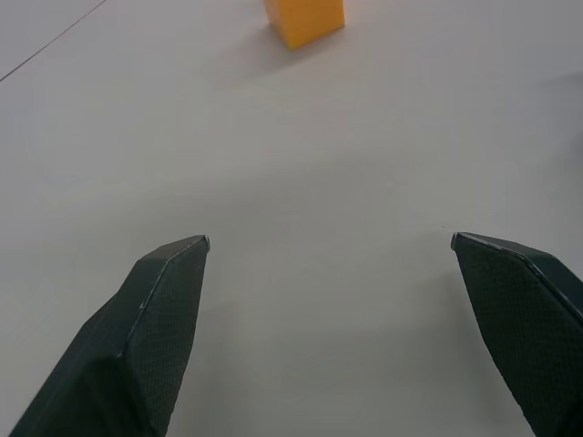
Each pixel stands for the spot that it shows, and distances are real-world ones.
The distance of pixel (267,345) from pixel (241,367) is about 0.4 inches.
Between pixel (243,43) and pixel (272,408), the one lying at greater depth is pixel (243,43).
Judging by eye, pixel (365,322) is 3.9 inches from the camera.
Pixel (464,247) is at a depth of 3.7 inches.
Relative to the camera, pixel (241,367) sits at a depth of 3.8 inches.
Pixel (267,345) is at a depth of 4.0 inches.
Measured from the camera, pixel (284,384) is 3.7 inches away.
